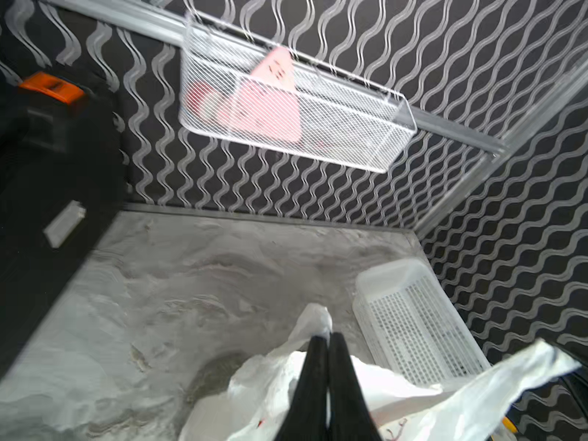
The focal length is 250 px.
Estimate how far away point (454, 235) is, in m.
0.88
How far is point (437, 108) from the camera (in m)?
0.59
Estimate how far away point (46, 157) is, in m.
0.29
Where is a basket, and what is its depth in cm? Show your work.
Position in the image: (319, 114)
Opposite edges: (181, 65), (398, 154)
Size in the image = √((398 − 181)² + (154 − 65)²) = 235 px
True size ≈ 37.2 cm
Distance from the camera = focal length × true size ÷ size in the image = 250 × 37.2 ÷ 235 = 39.6 cm
